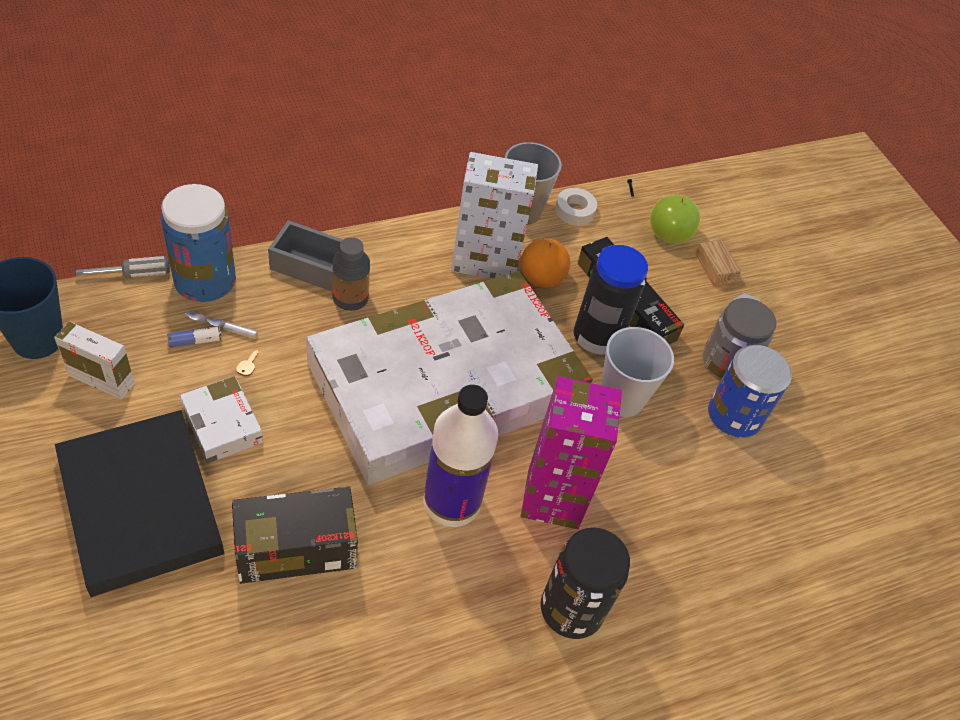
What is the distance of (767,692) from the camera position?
106.8 cm

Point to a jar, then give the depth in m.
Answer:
[610, 296], 1.223 m

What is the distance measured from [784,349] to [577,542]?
1.748 feet

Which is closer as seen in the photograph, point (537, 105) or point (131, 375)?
point (131, 375)

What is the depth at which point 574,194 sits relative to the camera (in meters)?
1.477

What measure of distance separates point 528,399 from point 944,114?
2368mm

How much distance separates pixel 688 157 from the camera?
2.706m

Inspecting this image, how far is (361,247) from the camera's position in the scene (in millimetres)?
1251

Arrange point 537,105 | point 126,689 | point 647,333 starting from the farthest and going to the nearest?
point 537,105, point 647,333, point 126,689

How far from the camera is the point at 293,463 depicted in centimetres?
116.7

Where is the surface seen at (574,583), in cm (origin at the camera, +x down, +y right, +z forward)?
(22.5, 9.5, 98.4)

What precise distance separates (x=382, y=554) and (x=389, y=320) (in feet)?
0.989

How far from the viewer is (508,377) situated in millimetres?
1211

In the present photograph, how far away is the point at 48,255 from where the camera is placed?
223.1cm

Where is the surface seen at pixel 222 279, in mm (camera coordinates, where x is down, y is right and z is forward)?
(-105, -336, 1273)

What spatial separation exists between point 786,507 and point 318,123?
1807 mm

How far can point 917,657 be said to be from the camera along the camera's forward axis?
1.114 m

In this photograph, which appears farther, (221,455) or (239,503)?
(221,455)
